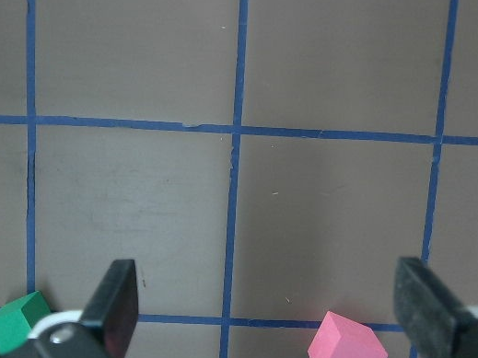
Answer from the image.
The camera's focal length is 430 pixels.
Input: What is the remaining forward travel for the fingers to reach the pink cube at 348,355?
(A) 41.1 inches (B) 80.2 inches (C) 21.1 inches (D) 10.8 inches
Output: (D)
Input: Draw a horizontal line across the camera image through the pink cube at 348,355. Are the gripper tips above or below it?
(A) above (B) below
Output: (A)
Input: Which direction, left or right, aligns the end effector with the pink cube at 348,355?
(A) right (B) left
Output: (A)
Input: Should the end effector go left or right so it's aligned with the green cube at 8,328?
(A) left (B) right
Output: (A)
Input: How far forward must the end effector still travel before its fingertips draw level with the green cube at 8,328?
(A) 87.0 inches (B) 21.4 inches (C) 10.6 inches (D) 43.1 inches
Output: (C)
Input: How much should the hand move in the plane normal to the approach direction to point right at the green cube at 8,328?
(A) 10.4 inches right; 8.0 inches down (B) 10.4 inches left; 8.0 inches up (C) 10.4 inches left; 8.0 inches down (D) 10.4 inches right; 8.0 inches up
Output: (C)
